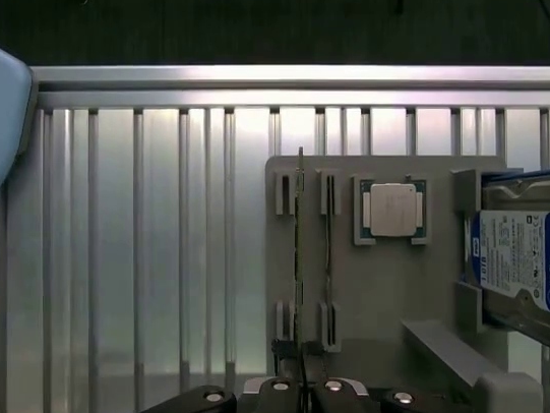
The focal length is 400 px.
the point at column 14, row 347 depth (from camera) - 34.8 centimetres
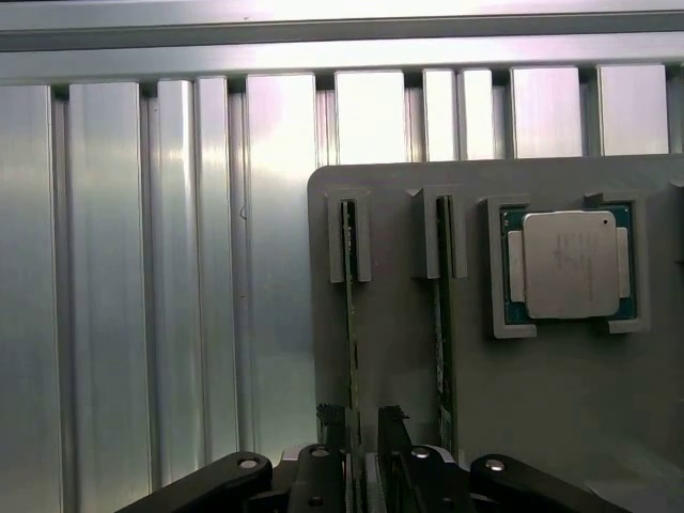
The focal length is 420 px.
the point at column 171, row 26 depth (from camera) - 18.8 centimetres
